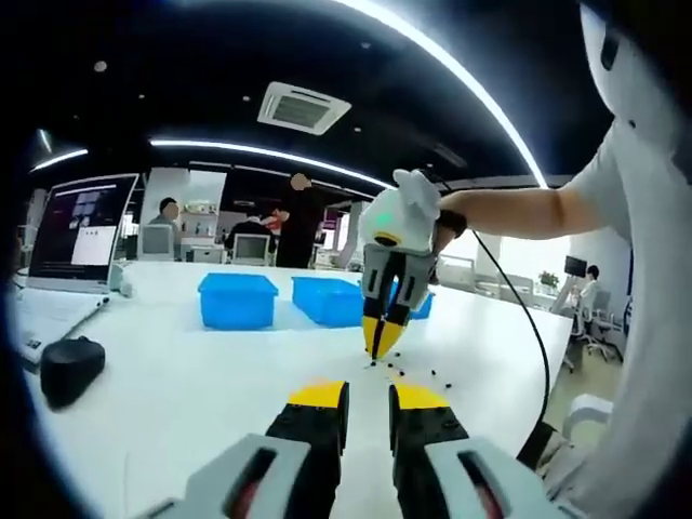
closer one (the spot at pixel (273, 409), the spot at pixel (344, 317)):
the spot at pixel (273, 409)
measured depth of the spot at pixel (344, 207):
487 cm
the spot at pixel (458, 346) z-depth:
33 cm
range offset the spot at pixel (508, 258) behind the spot at pixel (404, 148):
91 cm
camera-to-spot at pixel (431, 189) distance:
20 cm
